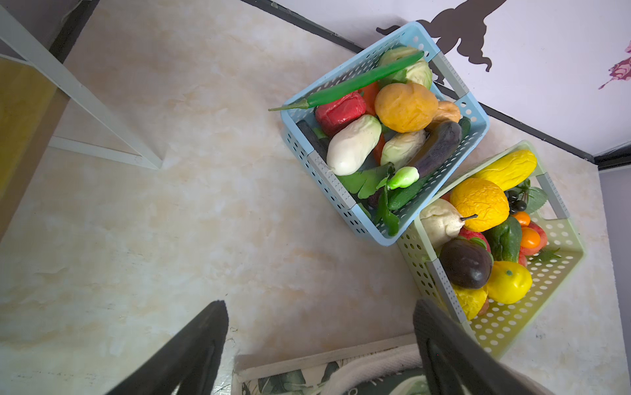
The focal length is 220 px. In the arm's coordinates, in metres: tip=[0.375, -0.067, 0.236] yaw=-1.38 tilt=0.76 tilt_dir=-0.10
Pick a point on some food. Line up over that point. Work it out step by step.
Food: at (406, 106)
Spot straight below the gripper: (273, 270)
Offset right in the picture ≈ 0.163 m
Offset up in the picture ≈ 0.202 m
Picture right, in the arm's axes = (cos(yaw), sin(yaw)) = (cos(-1.38), sin(-1.38)) = (0.190, -0.982)
Picture up, in the arm's axes = (-sin(yaw), cos(yaw)) = (0.982, 0.190)
Move = offset right × picture right + offset up × picture up = 0.163 × (0.190, -0.982) + 0.202 × (0.982, 0.190) = (0.229, -0.122) m
New position = tip + move = (0.375, -0.067) + (0.229, -0.122) = (0.604, -0.189) m
Length of the move = √(0.229² + (-0.122)²) = 0.259 m
Lined up already (within 0.02 m)? 0.259 ≥ 0.02, so no
